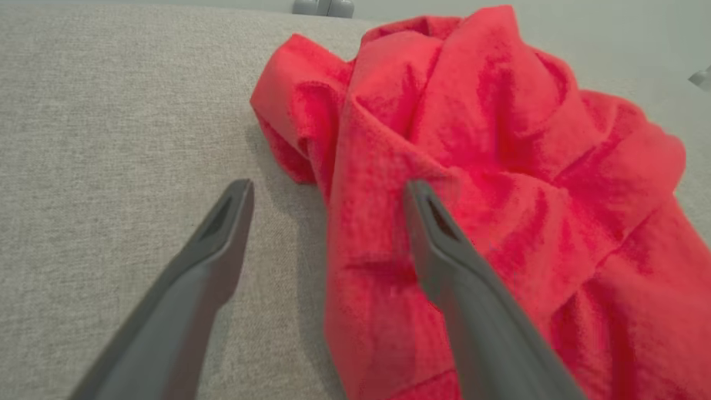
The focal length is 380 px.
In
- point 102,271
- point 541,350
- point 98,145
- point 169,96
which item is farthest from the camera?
point 169,96

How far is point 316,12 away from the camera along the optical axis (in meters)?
0.610

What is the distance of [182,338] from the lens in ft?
0.214

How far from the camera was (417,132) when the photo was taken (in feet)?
0.412

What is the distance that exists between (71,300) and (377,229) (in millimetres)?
104

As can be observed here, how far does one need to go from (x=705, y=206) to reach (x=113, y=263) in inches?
14.60

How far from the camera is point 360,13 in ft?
2.103

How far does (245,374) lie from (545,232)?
0.345ft

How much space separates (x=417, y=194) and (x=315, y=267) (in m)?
0.071

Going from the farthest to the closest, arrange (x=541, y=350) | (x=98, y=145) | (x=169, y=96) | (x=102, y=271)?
1. (x=169, y=96)
2. (x=98, y=145)
3. (x=102, y=271)
4. (x=541, y=350)

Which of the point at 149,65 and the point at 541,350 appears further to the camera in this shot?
the point at 149,65

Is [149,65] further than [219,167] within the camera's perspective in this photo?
Yes

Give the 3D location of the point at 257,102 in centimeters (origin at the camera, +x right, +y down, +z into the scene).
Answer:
(-4.3, -4.3, 16.0)

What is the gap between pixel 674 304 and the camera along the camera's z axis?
4.70 inches

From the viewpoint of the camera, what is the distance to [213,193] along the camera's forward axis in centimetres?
15.8

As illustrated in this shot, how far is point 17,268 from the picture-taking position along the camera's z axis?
0.116 metres

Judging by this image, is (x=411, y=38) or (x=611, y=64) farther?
(x=611, y=64)

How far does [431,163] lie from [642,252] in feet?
0.271

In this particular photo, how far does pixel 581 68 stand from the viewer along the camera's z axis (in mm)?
387

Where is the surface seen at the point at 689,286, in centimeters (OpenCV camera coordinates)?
(10.4, 2.7, 12.7)

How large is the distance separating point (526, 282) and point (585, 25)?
0.929 metres

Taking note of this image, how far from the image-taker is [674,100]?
42.1cm

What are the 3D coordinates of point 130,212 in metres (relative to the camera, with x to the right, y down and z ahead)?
(-0.089, 0.005, 0.141)
